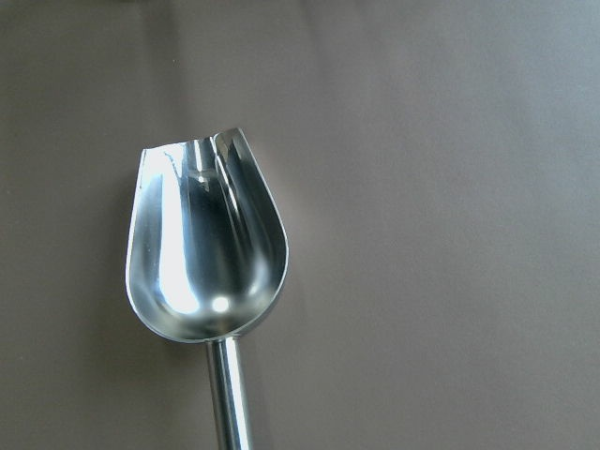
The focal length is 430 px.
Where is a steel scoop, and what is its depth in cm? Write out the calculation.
Location: (207, 250)
Edge pixels: (126, 273), (275, 295)
Span in the image = √((275 − 126)² + (295 − 273)²) = 151 px
Actual span ≈ 8.8 cm
Distance = focal length × actual span ÷ span in the image = 430 × 8.8 ÷ 151 = 25.1 cm
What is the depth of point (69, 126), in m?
0.323
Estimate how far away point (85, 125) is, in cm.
32.2
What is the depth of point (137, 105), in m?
0.323
